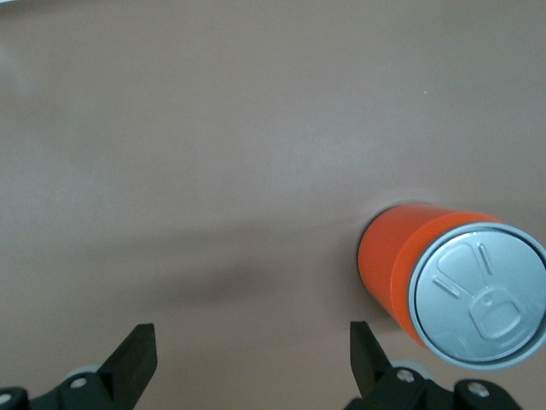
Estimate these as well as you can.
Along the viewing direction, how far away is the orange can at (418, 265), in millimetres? 357
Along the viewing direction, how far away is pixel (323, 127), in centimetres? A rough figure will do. 55
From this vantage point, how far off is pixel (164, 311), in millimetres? 575
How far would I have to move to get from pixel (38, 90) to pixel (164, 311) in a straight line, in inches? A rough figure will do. 17
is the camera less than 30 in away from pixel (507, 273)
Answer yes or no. Yes.
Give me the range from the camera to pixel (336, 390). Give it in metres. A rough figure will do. 0.58
